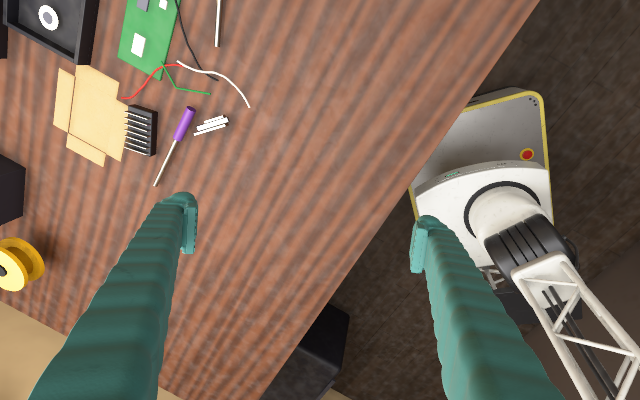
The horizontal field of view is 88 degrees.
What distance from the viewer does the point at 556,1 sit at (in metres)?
1.257

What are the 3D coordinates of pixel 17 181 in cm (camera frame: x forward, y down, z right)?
(108.3, -6.1, -99.5)

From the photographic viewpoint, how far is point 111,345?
0.278ft

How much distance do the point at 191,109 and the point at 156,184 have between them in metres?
0.271

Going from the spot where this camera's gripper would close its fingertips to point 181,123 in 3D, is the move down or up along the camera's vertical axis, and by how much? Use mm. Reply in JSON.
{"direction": "up", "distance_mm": 232}

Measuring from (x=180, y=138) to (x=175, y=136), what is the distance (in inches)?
0.53

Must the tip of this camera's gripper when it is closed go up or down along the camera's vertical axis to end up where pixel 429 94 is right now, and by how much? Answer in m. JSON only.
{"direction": "up", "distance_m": 0.269}

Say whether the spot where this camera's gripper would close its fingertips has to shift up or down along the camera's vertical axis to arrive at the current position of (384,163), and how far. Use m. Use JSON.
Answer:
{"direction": "up", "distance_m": 0.120}

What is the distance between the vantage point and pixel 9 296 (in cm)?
138.4

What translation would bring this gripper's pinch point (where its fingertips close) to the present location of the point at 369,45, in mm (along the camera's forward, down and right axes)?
(441, -375, 124)

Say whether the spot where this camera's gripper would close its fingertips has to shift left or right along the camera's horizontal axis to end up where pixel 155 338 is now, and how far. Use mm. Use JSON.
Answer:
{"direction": "left", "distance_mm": 35}

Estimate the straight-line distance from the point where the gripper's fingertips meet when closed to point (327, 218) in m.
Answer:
0.636

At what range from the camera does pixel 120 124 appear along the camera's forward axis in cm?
94.3

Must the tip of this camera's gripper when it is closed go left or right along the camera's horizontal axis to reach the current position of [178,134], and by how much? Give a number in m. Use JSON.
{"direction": "left", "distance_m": 0.374}

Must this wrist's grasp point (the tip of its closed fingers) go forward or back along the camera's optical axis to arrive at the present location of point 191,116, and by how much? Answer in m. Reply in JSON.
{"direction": "forward", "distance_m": 0.574}

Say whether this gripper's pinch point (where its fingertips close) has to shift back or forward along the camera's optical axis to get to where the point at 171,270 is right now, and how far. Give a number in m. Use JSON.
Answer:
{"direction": "back", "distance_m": 0.151}

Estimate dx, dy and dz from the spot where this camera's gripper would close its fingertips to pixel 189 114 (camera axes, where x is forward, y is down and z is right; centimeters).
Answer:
(56.8, -25.2, -33.3)

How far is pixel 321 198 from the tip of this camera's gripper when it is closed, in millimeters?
615

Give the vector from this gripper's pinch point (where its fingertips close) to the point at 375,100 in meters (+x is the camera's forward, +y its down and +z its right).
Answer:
(0.484, -0.264, 0.145)
